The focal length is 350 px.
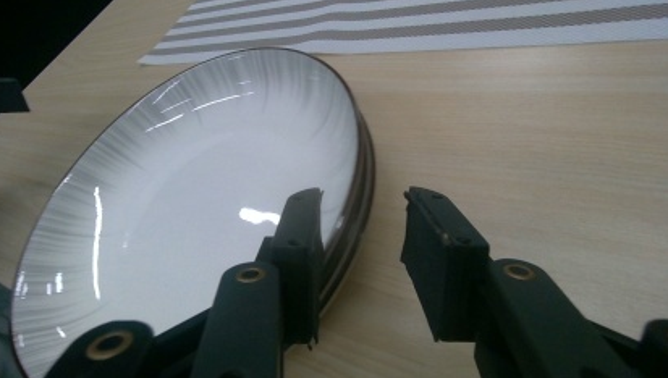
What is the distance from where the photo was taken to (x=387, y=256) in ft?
0.53

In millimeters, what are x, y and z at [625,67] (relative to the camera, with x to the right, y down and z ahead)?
(138, -58, 166)

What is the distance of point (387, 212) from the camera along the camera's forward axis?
17.4 cm

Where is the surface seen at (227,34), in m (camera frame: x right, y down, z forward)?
(-0.103, -0.149, 0.339)

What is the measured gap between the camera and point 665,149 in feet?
0.46

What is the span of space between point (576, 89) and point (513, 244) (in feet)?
0.29

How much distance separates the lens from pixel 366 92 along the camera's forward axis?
223 millimetres

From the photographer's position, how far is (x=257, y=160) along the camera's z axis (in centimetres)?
19.9

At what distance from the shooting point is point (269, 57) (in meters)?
0.20

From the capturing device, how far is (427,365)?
13.2 cm

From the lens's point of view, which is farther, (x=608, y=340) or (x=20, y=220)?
(x=20, y=220)

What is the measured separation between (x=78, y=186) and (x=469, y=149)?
0.730 feet

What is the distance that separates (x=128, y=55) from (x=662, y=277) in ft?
1.61

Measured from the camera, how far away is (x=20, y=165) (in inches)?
14.03

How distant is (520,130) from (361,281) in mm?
105

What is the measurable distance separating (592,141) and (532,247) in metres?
0.06

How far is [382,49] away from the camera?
9.41 inches

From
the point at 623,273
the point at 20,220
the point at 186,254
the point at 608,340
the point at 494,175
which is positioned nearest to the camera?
the point at 608,340

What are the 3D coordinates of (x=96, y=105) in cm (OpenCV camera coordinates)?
(-24.9, -8.7, 36.5)

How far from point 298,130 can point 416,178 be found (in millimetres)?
68

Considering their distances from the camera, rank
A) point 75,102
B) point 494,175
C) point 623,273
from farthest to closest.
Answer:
point 75,102 > point 494,175 > point 623,273

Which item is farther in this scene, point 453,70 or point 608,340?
point 453,70
